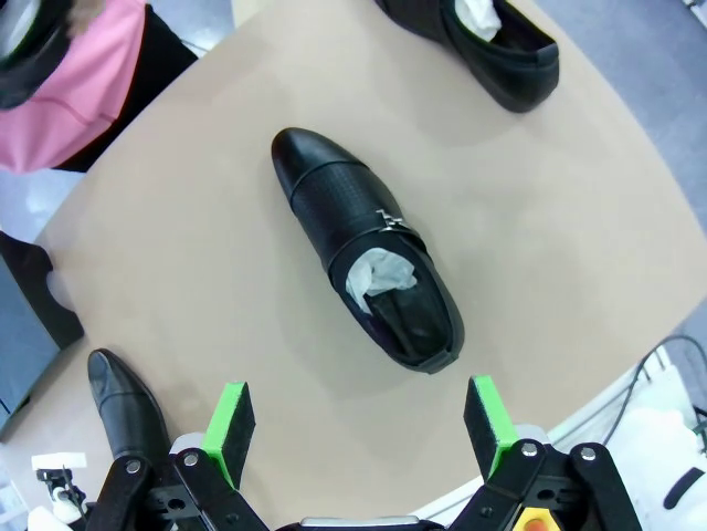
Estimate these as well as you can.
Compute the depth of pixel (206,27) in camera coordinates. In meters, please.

1.443

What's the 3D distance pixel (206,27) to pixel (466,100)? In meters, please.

1.590

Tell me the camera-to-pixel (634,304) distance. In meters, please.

0.351

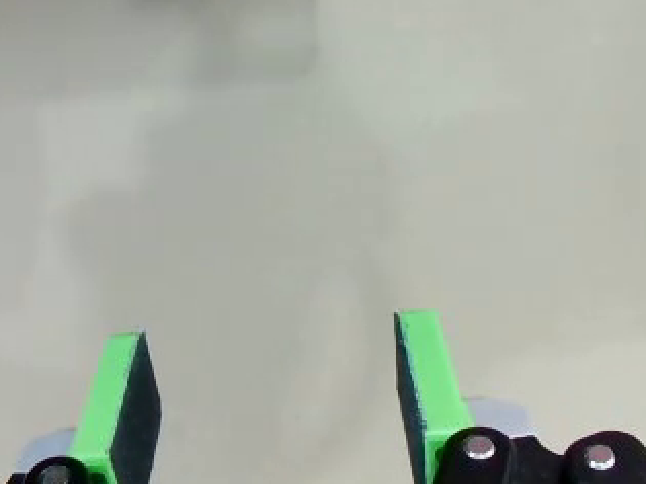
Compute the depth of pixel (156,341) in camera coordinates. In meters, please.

0.349

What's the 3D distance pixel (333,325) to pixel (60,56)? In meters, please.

0.180

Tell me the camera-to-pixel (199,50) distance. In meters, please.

0.322

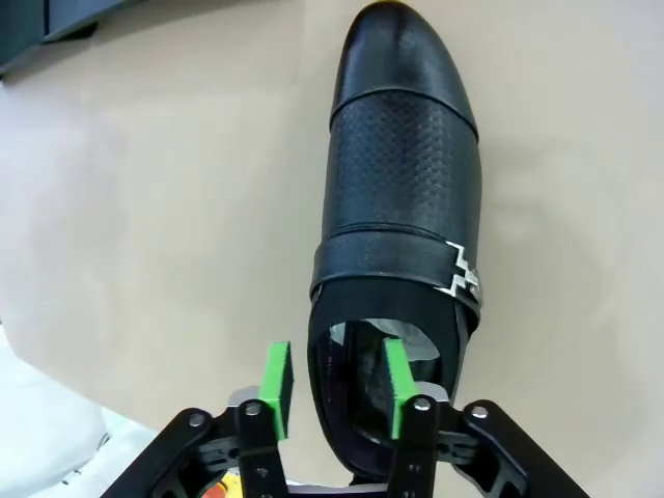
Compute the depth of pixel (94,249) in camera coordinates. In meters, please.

0.313

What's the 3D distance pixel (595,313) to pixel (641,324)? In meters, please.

0.045

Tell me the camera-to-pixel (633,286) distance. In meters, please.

0.200

